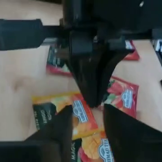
**on the wrist cam picture how far up or down is the orange-yellow sachets @ column 77, row 124 from where the fingers aim**
Down: 56 mm

**How far past the fingertips, in the pointing direction, is the orange-yellow sachets @ column 77, row 124?**
~57 mm

**how far sideways is the orange-yellow sachets @ column 77, row 124 from the tool tip**
Left: 5 mm

